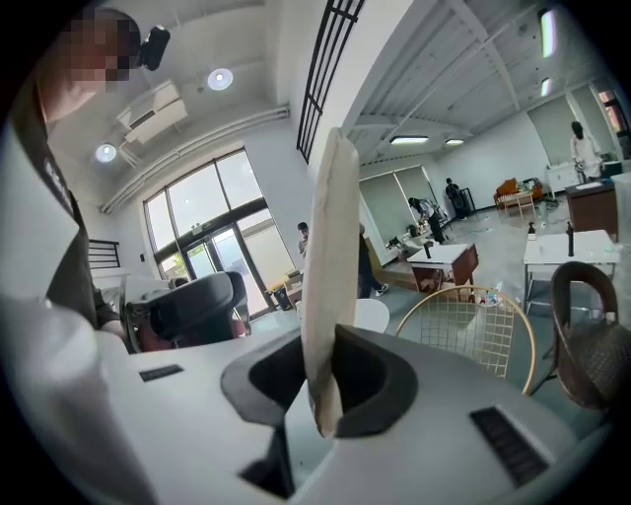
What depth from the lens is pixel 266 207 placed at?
3561 millimetres

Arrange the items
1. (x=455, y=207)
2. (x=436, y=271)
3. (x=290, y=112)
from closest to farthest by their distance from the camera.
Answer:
(x=436, y=271) → (x=290, y=112) → (x=455, y=207)

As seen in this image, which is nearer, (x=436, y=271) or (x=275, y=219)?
(x=436, y=271)

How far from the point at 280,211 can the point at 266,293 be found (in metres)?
2.018

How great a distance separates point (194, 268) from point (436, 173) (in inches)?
346.01

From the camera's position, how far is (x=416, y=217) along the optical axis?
448.1 centimetres

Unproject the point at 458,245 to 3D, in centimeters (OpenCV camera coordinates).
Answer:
(156.5, -6.2, 131.5)

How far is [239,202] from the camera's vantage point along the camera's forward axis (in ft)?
11.219

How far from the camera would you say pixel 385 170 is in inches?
164.83

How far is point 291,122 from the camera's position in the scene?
339.9cm

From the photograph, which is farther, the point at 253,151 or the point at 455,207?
the point at 455,207

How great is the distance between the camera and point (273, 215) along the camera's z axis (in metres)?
3.396

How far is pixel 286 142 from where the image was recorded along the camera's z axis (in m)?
3.429

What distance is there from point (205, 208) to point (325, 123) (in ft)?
11.345

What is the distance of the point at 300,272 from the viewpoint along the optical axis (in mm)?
3197

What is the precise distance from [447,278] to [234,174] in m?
4.866

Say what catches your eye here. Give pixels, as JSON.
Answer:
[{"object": "cushion", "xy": [324, 276]}, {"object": "chair", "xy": [474, 324]}]

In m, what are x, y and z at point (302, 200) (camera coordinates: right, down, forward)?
(-0.431, -1.224, 3.532)
